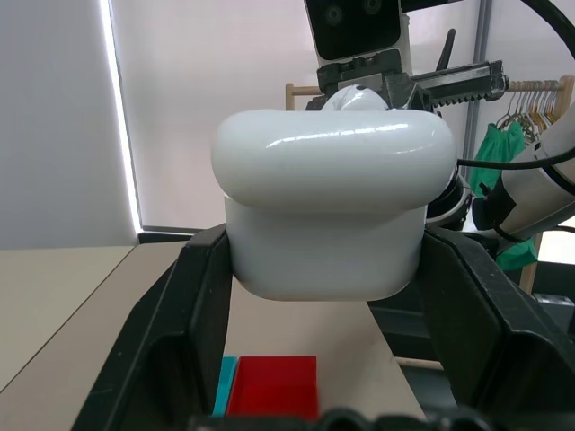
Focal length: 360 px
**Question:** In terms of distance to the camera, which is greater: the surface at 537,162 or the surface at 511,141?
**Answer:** The farther one is the surface at 511,141.

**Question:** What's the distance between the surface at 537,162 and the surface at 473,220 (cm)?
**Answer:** About 8.5 cm.

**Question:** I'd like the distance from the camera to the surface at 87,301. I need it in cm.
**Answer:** Its depth is about 50.6 cm.

